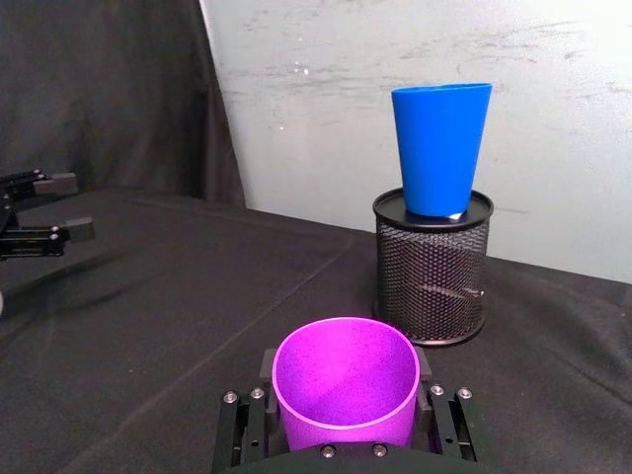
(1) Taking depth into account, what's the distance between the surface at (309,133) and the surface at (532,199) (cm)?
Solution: 44.8
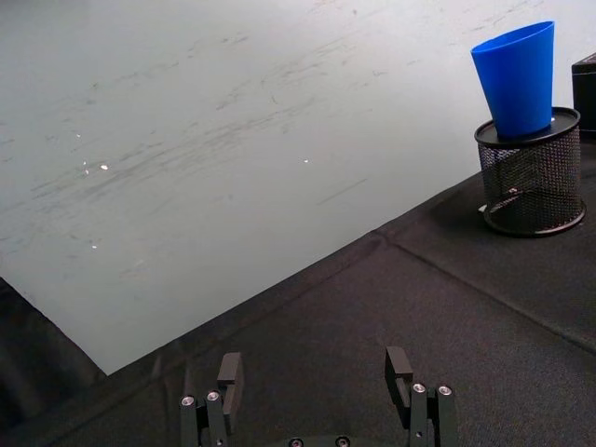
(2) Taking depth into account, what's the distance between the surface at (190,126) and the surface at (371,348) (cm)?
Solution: 47.7
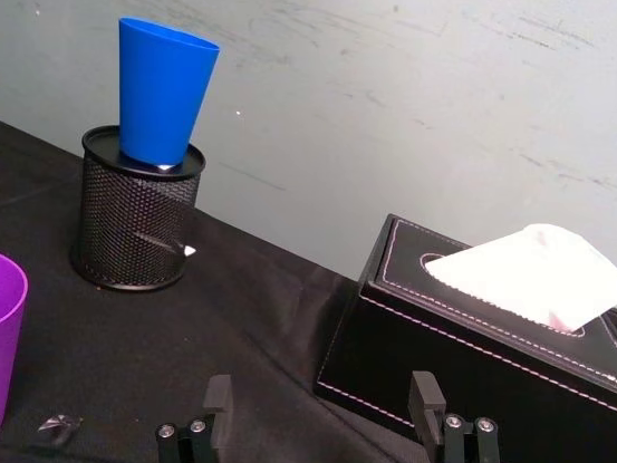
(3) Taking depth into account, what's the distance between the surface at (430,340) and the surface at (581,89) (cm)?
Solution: 46.2
